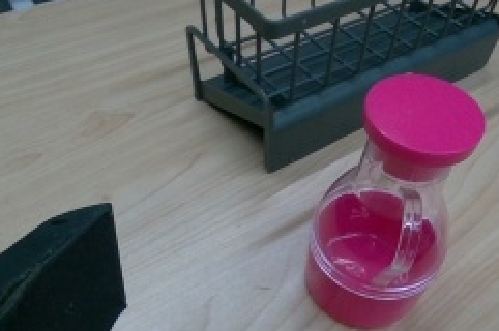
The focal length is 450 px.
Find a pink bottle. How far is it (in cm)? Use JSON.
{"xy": [377, 232], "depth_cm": 18.6}
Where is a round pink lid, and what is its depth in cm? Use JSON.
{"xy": [425, 116], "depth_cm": 15.7}
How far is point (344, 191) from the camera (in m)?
0.20
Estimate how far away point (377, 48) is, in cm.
32.4
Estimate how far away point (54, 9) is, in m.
0.40
